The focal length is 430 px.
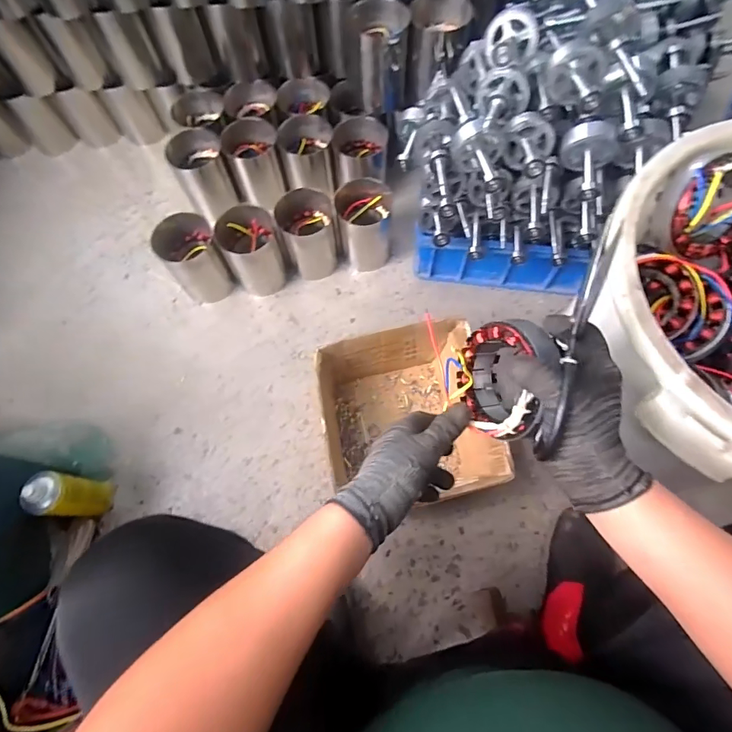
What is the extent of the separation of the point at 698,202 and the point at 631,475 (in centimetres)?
33.1

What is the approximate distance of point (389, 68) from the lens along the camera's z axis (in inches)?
35.21

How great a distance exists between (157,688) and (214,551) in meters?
0.143

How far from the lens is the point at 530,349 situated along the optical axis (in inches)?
15.13

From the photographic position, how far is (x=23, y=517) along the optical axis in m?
0.668

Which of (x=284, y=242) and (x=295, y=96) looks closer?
(x=284, y=242)

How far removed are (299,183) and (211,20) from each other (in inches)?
13.93

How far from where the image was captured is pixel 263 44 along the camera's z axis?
95.9 cm

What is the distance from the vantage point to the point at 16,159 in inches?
45.71

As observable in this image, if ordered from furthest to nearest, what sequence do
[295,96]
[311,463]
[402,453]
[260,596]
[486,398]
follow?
[295,96]
[311,463]
[486,398]
[402,453]
[260,596]

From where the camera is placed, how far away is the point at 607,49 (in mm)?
603

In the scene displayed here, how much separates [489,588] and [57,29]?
139.2 centimetres

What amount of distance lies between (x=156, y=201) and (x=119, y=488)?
0.706 metres

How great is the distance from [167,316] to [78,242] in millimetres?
320

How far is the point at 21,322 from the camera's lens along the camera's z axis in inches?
38.56

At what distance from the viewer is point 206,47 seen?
0.960 metres

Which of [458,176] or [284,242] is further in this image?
[284,242]

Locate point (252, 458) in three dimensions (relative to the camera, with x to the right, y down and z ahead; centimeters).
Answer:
(-22.1, 18.0, 84.6)

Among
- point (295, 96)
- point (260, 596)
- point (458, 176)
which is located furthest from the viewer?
point (295, 96)

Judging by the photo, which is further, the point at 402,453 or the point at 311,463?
the point at 311,463

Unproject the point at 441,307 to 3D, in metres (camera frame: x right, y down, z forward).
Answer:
(0.167, -0.130, 0.959)

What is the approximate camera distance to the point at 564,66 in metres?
0.615

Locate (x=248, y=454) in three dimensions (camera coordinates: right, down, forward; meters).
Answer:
(-0.230, 0.173, 0.849)
